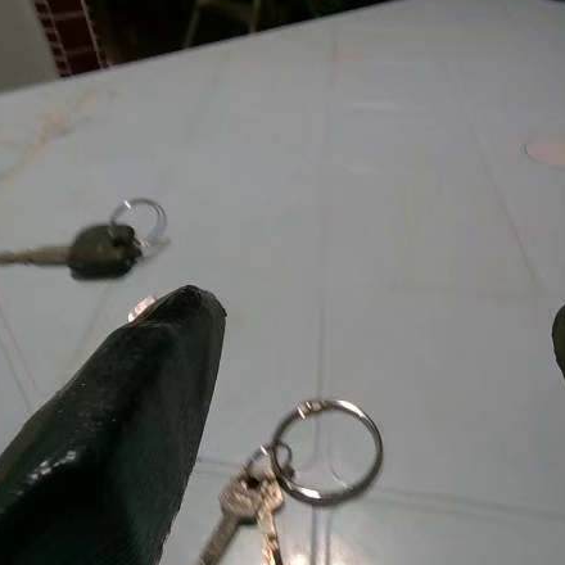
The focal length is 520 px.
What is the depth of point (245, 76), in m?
0.503
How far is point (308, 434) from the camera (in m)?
0.209
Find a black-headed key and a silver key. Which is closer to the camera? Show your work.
Black-headed key: at (104, 252), depth ~ 27.9 cm
Silver key: at (242, 500), depth ~ 18.9 cm
Comparison: 18.9 < 27.9
Closer: silver key
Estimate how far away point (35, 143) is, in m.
0.398
